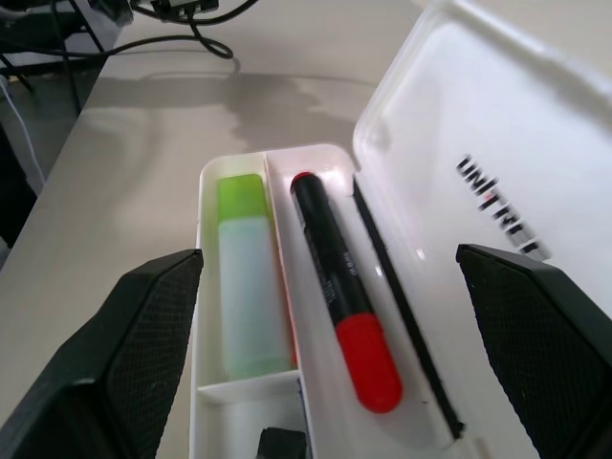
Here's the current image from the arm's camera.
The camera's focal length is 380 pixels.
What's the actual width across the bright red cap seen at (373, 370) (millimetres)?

18 millimetres

